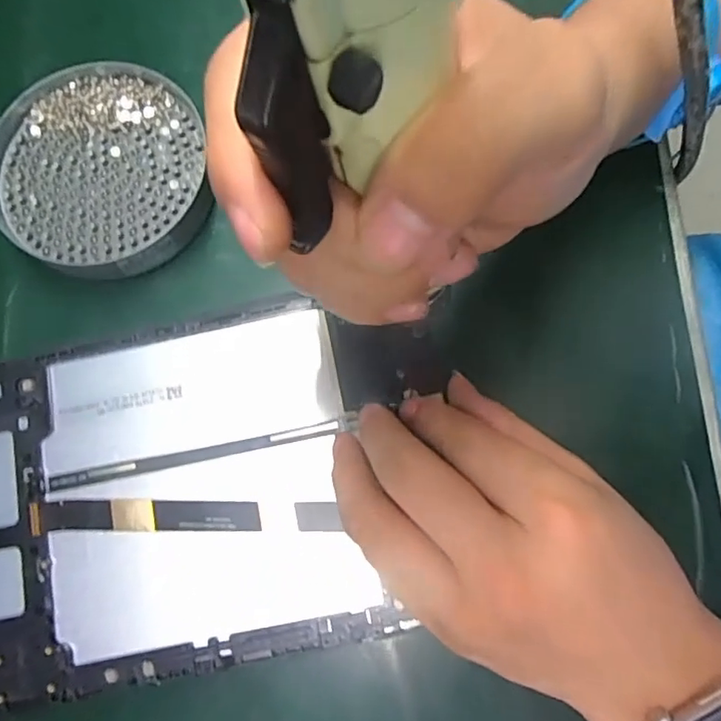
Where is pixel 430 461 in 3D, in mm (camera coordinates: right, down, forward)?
(24, 35, 191)

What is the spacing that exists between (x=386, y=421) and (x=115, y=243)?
0.175 m

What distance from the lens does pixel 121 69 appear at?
305 millimetres

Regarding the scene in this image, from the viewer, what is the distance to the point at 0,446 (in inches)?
9.74

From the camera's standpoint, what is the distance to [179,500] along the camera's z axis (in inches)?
9.38

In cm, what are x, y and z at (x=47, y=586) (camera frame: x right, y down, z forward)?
(-13.4, 9.7, 23.0)

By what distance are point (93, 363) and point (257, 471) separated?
0.094m

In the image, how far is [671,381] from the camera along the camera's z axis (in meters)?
0.273

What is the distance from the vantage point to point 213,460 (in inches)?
9.58

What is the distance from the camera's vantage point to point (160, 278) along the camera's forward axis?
0.291 m

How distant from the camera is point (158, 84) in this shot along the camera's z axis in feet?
1.004

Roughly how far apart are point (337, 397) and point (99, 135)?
19.7 centimetres

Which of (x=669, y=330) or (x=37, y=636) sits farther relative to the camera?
(x=669, y=330)

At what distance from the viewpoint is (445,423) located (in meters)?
0.207

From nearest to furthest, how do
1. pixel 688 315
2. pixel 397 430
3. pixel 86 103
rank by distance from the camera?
pixel 397 430 → pixel 688 315 → pixel 86 103

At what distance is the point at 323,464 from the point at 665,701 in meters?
0.148

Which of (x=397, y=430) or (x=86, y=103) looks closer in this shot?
(x=397, y=430)

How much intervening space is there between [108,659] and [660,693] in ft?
0.685

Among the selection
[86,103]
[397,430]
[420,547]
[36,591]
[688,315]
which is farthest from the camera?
[86,103]

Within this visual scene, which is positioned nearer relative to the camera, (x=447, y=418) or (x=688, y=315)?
(x=447, y=418)

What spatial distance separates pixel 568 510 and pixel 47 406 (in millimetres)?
225

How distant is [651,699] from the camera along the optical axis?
0.598ft

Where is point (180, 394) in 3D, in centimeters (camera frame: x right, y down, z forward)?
(-8.2, 1.6, 25.1)
